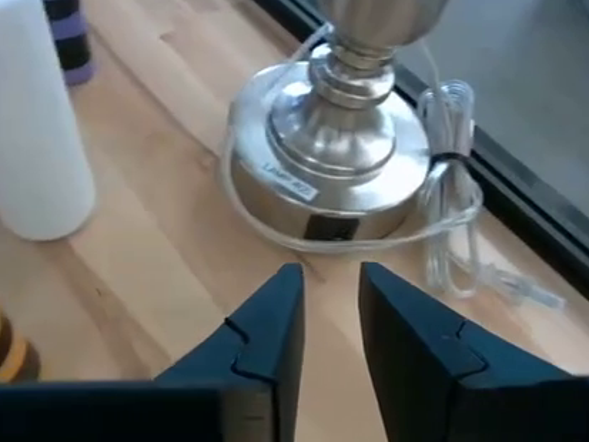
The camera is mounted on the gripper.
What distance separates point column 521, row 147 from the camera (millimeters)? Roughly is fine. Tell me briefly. About 1631 millimeters from the camera.
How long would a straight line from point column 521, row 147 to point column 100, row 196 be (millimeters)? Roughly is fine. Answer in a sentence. I'd say 1661 millimeters.
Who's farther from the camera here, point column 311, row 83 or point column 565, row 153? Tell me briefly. Looks like point column 565, row 153.
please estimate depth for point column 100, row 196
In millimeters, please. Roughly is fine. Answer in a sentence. It's roughly 268 millimeters from the lens.
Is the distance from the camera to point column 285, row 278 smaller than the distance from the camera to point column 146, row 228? yep
